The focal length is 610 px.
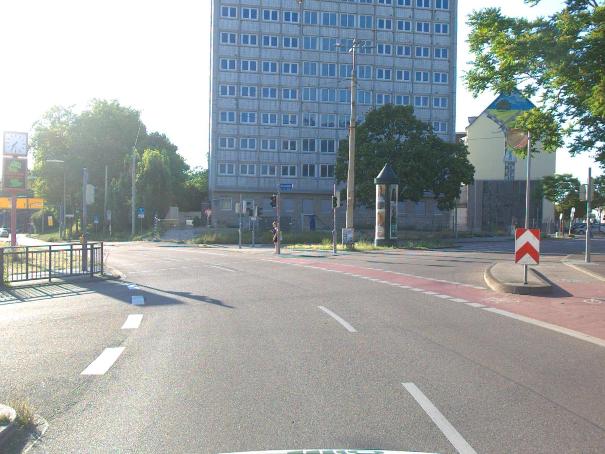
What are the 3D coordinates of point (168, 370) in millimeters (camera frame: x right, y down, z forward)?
(-1460, 1488, 6657)

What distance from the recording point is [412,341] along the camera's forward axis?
8247mm

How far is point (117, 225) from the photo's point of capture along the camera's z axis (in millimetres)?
76582

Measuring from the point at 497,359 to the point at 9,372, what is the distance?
17.8 feet

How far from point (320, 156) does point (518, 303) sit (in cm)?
5778

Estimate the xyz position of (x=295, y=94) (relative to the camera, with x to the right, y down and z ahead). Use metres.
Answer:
(-0.76, -14.05, 68.09)

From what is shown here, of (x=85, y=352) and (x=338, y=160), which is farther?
(x=338, y=160)

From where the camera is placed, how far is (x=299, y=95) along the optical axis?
6819 centimetres

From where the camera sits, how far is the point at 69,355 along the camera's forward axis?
7.37m

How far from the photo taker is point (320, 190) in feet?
224

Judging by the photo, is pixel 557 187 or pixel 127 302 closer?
pixel 127 302

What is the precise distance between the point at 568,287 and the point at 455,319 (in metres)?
5.36

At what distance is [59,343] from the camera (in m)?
8.18

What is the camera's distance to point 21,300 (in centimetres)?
1297

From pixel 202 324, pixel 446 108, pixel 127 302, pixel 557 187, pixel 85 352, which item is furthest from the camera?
pixel 446 108

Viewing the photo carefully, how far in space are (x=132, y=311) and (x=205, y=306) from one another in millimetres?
1363

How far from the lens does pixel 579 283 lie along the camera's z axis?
579 inches

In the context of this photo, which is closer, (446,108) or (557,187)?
(557,187)

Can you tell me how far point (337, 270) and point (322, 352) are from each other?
1248 centimetres

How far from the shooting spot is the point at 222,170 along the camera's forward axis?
2636 inches

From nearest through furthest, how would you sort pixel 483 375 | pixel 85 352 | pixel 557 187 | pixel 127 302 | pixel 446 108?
pixel 483 375 → pixel 85 352 → pixel 127 302 → pixel 557 187 → pixel 446 108

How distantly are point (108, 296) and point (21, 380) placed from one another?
296 inches

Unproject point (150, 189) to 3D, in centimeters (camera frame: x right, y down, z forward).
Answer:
(-1641, -383, 6588)
